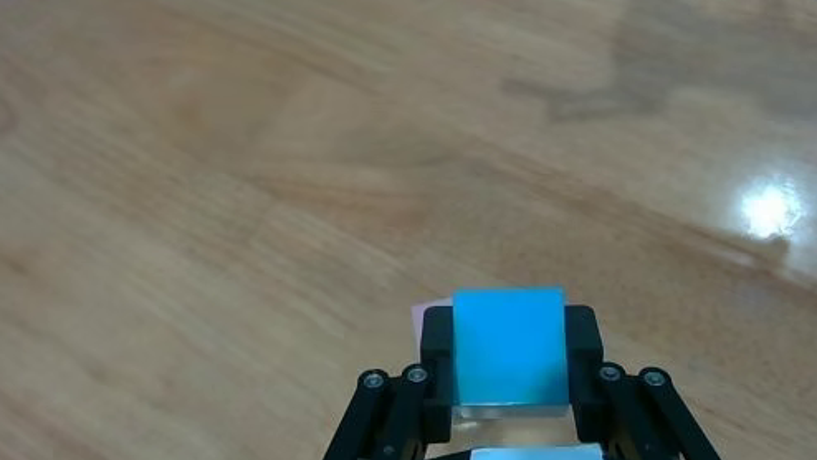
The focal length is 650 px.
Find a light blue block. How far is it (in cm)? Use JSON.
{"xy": [511, 358], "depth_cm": 16.2}
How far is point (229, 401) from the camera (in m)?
0.28
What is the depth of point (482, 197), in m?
0.32
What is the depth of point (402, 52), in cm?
37.2
